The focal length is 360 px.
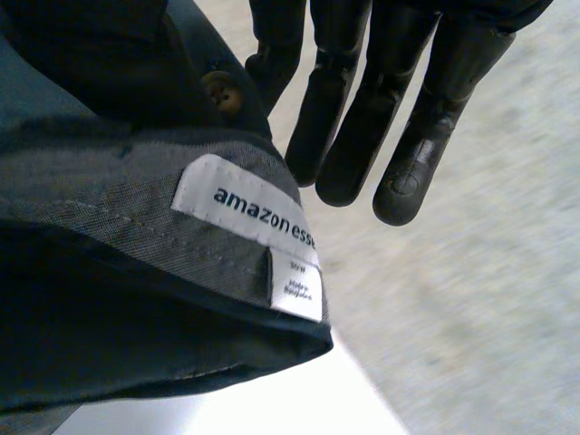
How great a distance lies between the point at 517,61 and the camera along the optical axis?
0.474m

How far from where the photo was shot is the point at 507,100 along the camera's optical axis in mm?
480

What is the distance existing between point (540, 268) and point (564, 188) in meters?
0.107

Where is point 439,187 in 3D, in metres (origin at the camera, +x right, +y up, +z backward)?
(0.222, 0.040, -0.516)

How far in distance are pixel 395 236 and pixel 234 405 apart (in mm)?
335

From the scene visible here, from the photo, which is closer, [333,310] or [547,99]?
[547,99]

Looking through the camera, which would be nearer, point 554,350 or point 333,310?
point 554,350

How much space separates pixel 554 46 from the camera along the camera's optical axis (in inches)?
18.01

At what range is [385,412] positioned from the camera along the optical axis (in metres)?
0.529

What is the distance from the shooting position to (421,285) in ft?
1.725

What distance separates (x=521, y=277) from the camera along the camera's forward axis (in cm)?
47.4

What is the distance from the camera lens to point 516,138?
476 mm

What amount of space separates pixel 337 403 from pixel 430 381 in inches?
6.38

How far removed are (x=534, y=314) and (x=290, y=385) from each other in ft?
1.102

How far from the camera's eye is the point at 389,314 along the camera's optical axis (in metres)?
0.545

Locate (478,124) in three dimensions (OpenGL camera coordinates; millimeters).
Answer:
(267, 126, -495)

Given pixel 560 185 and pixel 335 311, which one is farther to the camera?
pixel 335 311
